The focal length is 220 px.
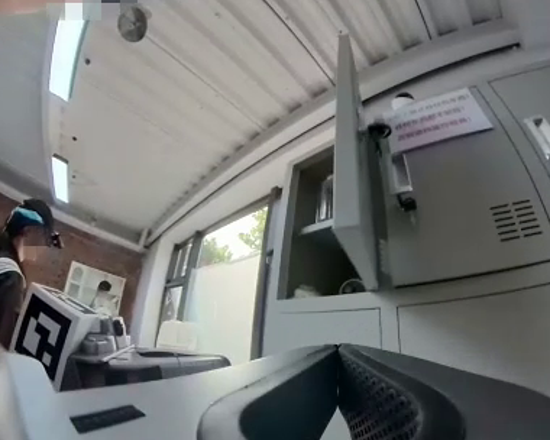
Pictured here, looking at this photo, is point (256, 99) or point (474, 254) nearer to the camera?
point (474, 254)

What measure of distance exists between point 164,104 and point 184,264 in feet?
7.492

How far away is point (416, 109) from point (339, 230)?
0.453 m

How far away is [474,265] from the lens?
0.218m

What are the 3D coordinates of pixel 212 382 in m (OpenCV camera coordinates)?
(-0.026, 0.057, 0.070)

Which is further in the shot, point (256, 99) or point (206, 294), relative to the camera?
point (206, 294)

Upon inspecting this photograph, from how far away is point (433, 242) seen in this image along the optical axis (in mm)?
277

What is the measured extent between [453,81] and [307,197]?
3.693 ft

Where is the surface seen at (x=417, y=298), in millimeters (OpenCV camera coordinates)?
(211, 122, 271)

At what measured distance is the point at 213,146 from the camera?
2.180 metres

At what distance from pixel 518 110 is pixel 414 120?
0.222 metres

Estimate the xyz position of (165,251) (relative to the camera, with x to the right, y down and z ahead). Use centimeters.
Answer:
(-186.9, 49.7, 376.5)

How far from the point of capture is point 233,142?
2101 millimetres

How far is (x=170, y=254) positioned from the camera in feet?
12.447

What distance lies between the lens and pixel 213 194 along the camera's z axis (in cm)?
253.7

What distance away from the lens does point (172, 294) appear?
332.1 cm

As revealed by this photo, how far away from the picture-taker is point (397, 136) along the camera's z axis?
40.8cm

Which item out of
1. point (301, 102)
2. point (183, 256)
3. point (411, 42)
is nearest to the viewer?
point (411, 42)

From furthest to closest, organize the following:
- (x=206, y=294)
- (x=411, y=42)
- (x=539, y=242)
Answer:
1. (x=206, y=294)
2. (x=411, y=42)
3. (x=539, y=242)

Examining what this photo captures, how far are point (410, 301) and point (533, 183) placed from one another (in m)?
0.282

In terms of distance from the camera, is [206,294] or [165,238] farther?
[165,238]

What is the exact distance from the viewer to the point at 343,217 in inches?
6.02

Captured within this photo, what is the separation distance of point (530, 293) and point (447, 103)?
1.376 feet
